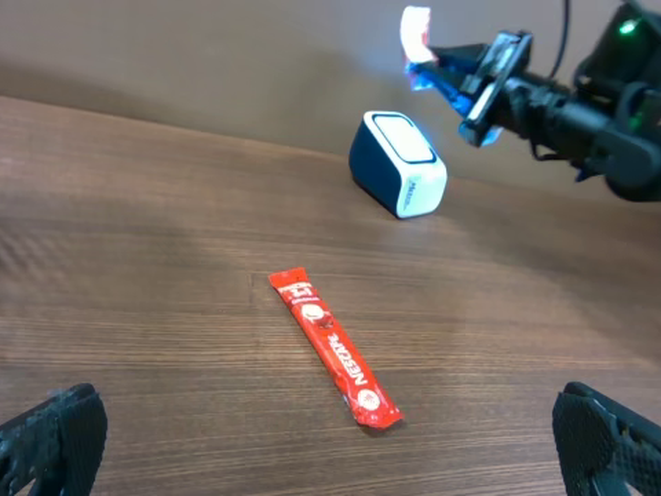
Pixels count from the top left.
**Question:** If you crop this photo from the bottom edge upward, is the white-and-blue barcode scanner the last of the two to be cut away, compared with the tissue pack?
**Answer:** no

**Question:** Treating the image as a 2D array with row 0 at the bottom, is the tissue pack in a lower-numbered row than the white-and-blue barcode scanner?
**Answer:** no

